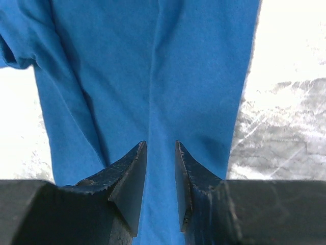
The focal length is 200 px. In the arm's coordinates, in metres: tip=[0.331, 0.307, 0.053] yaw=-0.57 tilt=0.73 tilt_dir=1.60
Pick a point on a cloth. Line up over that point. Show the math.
Cloth: pixel (152, 61)
Going straight down, the gripper lands at: (177, 133)
Offset right in the image ≈ -0.022 m
Offset up in the image ≈ 0.060 m
Image right, in the arm's axes = (cos(yaw), sin(yaw)) = (cos(-0.57), sin(-0.57)) = (0.842, -0.540)
Image up, in the arm's axes = (-sin(yaw), cos(yaw)) = (0.540, 0.842)
Move = offset right * image right + offset up * image up = -0.022 * (0.842, -0.540) + 0.060 * (0.540, 0.842) = (0.014, 0.062) m
Target = tip + move = (0.331, 0.307) + (0.014, 0.062) = (0.345, 0.369) m
Distance to move = sqrt(0.014^2 + 0.062^2) = 0.064 m
Lined up before the move (within 0.02 m)? 0.064 >= 0.02, so no
